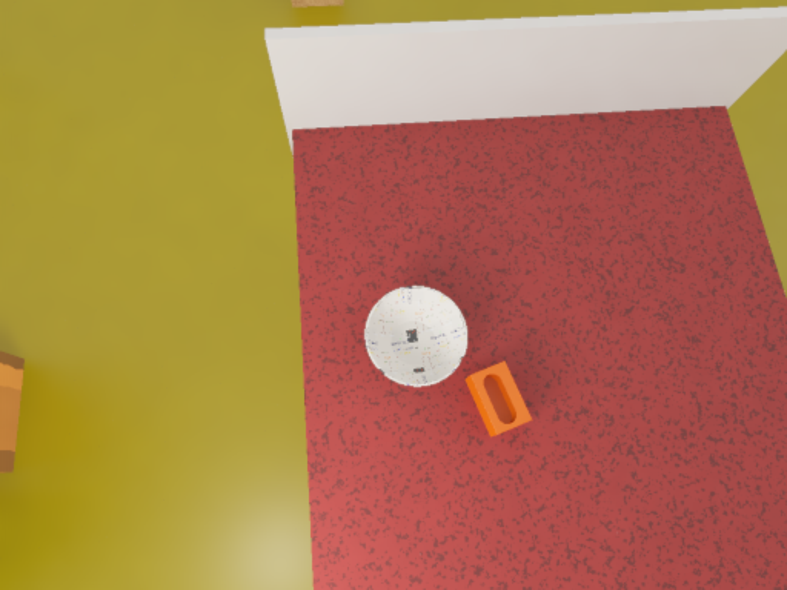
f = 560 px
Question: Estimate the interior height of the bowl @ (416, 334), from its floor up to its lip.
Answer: Around 5.6 cm

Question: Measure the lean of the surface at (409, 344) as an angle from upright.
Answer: Around 90°

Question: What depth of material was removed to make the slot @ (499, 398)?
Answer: Around 3.0 cm

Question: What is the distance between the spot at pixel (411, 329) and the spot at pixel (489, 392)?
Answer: Around 16.7 cm

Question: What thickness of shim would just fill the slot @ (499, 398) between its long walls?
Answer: Around 3.1 cm

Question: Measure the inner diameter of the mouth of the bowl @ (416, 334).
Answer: Around 15.8 cm

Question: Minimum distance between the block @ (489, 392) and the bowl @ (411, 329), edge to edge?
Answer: Around 2.6 cm

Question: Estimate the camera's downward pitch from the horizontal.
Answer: Around 72°

